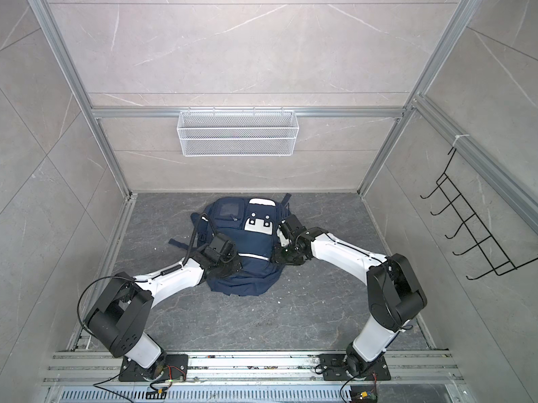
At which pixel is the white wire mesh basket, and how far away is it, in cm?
(264, 136), 89.7 cm
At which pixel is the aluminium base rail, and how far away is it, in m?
(64, 378), 0.745 m
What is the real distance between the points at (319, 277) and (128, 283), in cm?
71.9
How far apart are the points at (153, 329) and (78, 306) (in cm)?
42.4
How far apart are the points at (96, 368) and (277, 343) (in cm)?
57.2
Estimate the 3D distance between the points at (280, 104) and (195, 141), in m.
0.361
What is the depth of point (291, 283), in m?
0.930
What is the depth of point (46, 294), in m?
0.747
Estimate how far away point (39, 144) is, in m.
0.710
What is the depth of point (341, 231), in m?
1.088
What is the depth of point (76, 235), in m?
0.865
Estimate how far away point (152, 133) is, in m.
1.021
